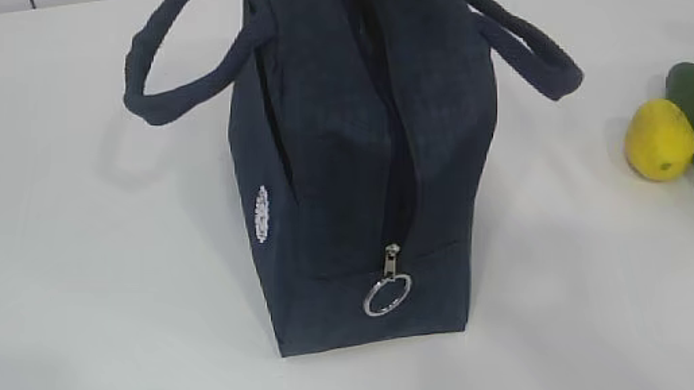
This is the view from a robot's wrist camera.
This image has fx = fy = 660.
For a person standing where the camera is and facing the same way, which hand, left or right, is nearer to the lemon?
Right.

If the robot turned its wrist camera as little as possible so that the lemon just slipped out of view, would it turn left or right?
Left.

